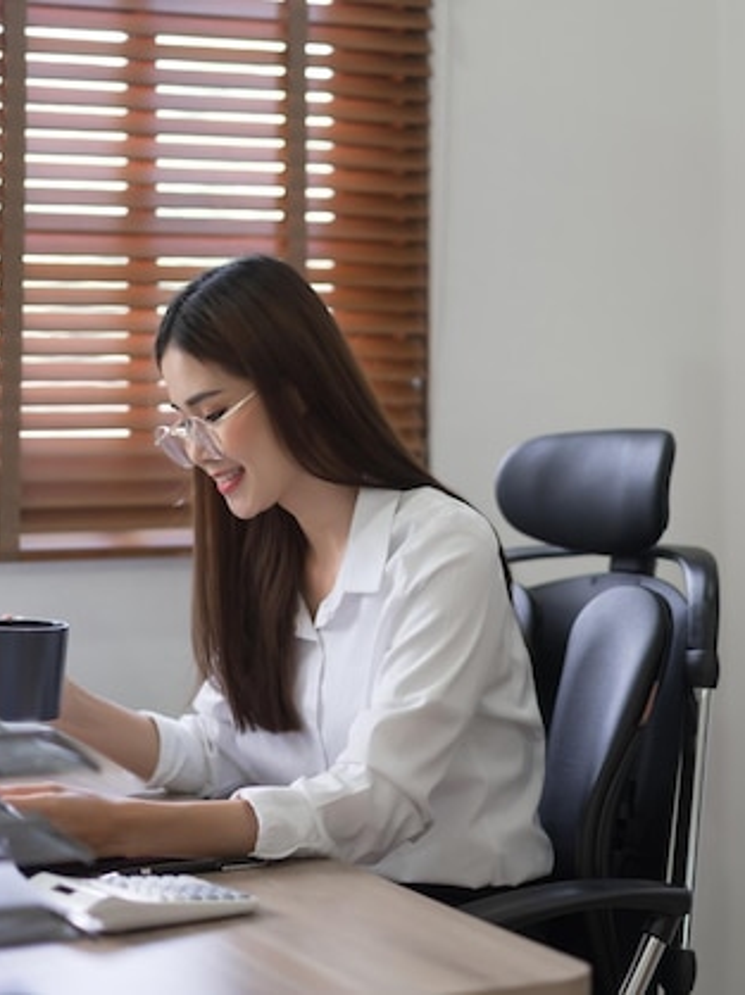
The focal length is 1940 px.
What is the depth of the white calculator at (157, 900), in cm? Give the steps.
Opposite edges: (46, 903), (256, 903)
Real size ≈ 17.3 cm
Size in pixels = 256 - 46 = 210 px
Depth = focal length * real size / size in pixels = 1940 * 17.3 / 210 = 159.8 cm
